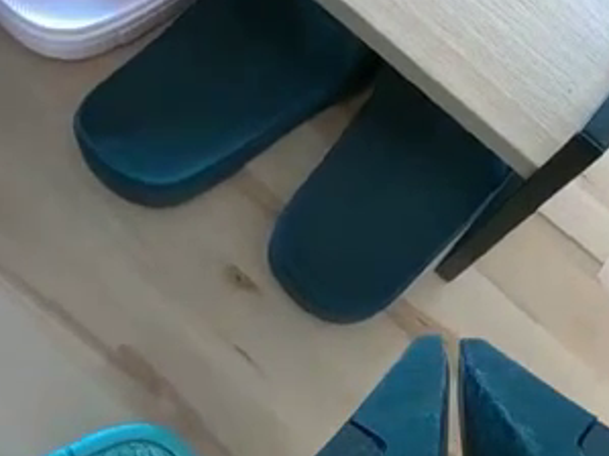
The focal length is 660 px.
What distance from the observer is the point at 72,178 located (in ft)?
1.197

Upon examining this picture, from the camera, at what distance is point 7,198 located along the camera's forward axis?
35.9cm

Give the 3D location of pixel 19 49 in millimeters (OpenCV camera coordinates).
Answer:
(-151, -95, 384)

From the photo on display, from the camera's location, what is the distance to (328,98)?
1.188 ft

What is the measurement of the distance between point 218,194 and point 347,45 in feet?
0.351

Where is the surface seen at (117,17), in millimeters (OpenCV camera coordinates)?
(-96, -110, 367)

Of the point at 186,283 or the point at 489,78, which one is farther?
the point at 186,283

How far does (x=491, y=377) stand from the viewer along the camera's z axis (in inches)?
3.34

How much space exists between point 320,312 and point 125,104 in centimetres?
14.4

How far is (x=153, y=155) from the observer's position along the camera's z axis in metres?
0.344

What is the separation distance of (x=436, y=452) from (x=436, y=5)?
0.207 m

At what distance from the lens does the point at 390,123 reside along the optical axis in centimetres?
35.8

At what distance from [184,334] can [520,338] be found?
181 mm

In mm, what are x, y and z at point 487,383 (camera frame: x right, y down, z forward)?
(24, 20, 84)

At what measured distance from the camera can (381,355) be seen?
34.9 centimetres

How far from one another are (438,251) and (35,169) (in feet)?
0.697

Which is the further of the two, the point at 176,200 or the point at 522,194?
the point at 176,200

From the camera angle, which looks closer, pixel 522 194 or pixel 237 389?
pixel 522 194

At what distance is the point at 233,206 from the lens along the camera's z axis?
367 millimetres

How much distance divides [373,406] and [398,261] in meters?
0.266

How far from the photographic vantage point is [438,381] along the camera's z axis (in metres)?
0.083
